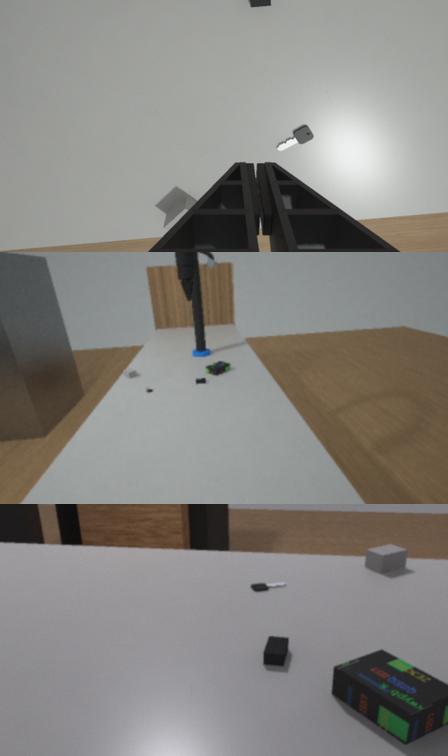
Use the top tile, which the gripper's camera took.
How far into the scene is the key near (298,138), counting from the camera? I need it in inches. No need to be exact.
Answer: The camera is 17 inches from the key near (298,138).
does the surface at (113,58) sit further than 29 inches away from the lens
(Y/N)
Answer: N
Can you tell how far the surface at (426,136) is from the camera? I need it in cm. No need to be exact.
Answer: Somewhere near 43 centimetres.
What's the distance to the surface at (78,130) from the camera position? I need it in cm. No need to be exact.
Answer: The surface at (78,130) sits about 43 centimetres away.
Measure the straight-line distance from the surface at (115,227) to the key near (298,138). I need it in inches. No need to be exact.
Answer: It's about 11 inches.
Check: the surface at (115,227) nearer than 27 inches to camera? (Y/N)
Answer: Y
